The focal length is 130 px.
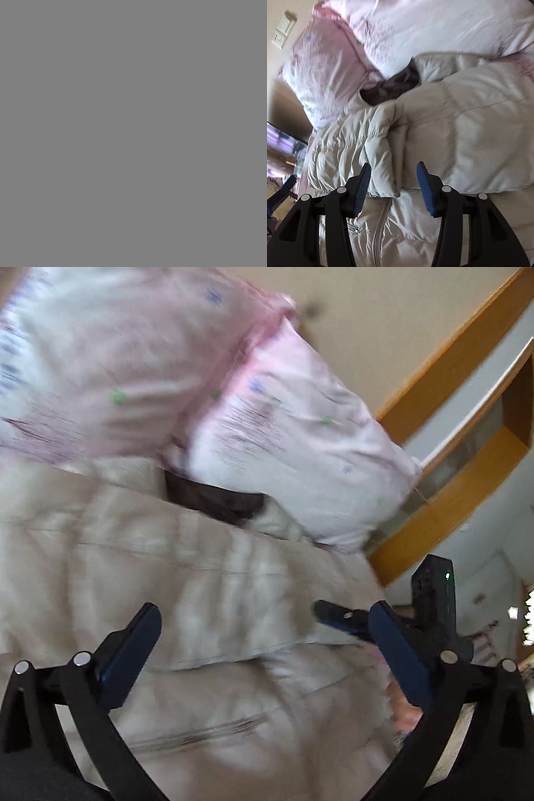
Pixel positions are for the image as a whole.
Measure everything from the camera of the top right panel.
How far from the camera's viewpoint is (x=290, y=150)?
156.4cm

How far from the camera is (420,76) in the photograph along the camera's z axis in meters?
0.23

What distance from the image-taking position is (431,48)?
0.633ft

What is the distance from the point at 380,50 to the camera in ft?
0.78

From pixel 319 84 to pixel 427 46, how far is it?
350 mm

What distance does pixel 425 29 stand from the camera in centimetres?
16.4

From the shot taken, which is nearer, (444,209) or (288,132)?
(444,209)

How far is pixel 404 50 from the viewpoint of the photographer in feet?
0.71

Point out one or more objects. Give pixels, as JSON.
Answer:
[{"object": "jacket", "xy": [465, 133]}, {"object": "wall outlet", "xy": [283, 30]}, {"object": "screen", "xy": [277, 133]}, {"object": "pink bedding", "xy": [527, 68]}]

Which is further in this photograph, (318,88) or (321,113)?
(321,113)

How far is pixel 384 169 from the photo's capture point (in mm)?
138

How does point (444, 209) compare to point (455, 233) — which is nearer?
point (455, 233)

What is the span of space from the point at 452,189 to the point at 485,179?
0.213ft

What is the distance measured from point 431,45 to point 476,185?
0.23 metres

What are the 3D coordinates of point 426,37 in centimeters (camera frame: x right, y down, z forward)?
(5.1, -17.5, 17.8)

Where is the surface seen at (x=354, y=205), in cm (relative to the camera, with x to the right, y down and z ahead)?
(-2.7, 4.5, 6.5)

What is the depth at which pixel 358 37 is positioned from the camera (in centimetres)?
23.5

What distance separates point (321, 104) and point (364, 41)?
0.28 meters
